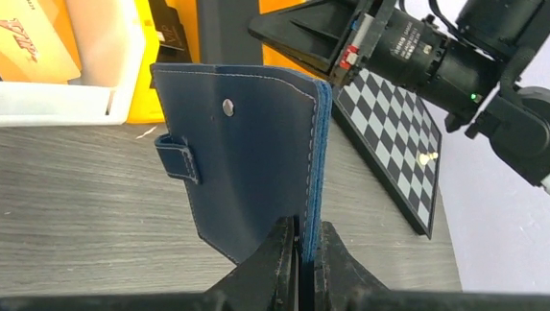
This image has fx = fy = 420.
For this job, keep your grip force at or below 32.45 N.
Tell me the distance from the viewpoint to point [302, 82].
11.6 centimeters
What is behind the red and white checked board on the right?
The checked board on the right is black and white, not red and white, and a pale wall is behind it.
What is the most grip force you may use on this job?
32.45 N
Estimate depth: point [538, 239].
72.6 centimeters
what is distance of the navy card holder seen at [243, 167] to the camera
16.2 centimeters
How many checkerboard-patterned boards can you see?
There is one checkerboard-patterned board.
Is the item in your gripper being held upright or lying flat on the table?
It is being held upright, above the table.
Looking at this photo, what's the depth of the tilted checkerboard seen at [392, 129]?
70.9 centimeters
